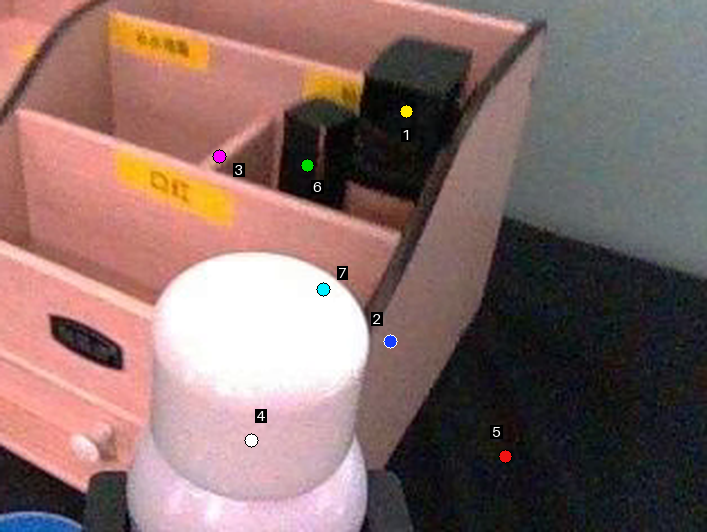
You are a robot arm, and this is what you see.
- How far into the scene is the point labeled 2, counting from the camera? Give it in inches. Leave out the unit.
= 11.3
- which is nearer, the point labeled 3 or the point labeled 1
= point labeled 1
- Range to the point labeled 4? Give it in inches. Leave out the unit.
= 5.1
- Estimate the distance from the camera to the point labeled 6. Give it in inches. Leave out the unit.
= 12.1
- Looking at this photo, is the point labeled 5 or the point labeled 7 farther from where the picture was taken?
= point labeled 5
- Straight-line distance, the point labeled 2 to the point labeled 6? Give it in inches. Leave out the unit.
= 2.7
